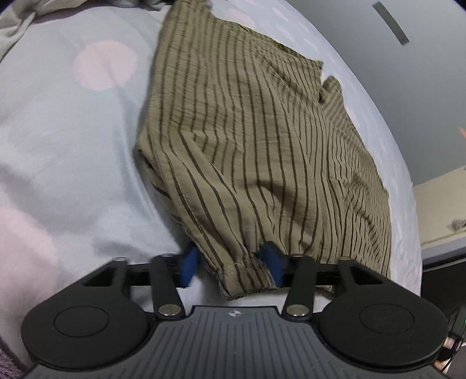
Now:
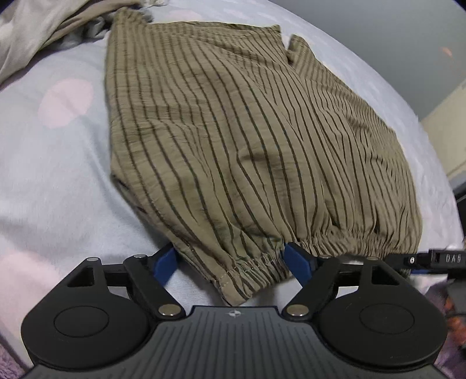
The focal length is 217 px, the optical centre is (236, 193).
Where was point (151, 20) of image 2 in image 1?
[209, 11]
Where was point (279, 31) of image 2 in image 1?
[320, 68]
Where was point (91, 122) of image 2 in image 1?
[127, 98]
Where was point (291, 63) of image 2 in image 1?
[322, 103]
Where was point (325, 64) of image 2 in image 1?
[349, 112]
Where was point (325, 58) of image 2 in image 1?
[350, 104]
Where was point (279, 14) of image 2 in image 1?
[322, 46]
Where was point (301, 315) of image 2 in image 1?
on the gripper
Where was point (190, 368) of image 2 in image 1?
on the gripper
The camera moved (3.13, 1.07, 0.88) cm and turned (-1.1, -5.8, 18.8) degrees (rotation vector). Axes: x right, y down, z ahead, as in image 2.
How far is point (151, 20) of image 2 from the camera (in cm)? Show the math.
Match in image 1: (209, 11)
Lens distortion: too large to triangulate
Depth ≈ 27.5 cm
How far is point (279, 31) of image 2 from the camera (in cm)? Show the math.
Match in image 1: (320, 68)
Lens distortion: too large to triangulate
Depth ≈ 34.0 cm
